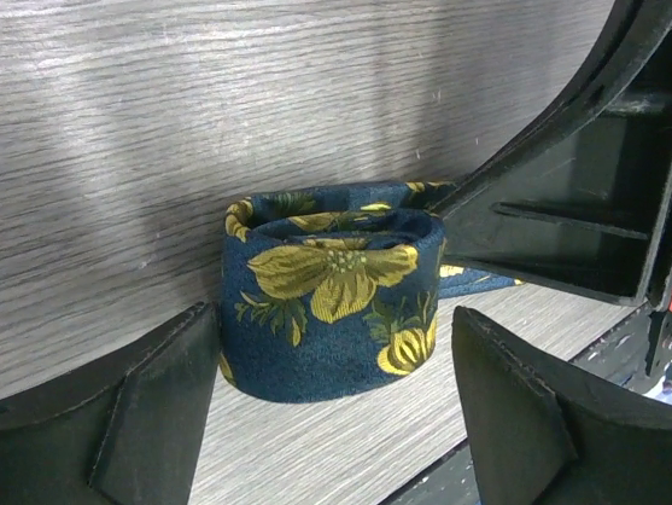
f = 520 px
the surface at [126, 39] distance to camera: 12.6 cm
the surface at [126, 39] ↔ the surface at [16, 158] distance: 3.8 cm
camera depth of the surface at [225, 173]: 15.3 cm
